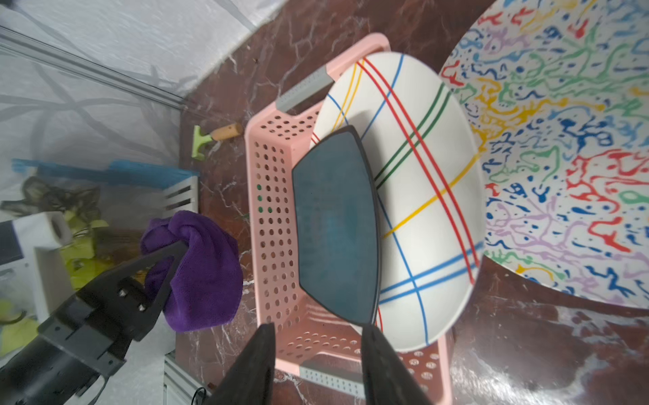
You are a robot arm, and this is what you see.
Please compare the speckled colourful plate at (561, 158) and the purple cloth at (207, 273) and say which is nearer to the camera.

the speckled colourful plate

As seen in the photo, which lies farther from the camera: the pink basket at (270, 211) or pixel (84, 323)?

the pink basket at (270, 211)

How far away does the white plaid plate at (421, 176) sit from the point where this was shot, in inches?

about 6.4 inches

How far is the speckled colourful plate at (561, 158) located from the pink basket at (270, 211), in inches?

about 11.7 inches

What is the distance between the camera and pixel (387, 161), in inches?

about 7.6 inches

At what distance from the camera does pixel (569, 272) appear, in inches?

about 7.0 inches

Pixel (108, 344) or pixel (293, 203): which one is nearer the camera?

pixel (108, 344)

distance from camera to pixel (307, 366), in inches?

about 9.7 inches

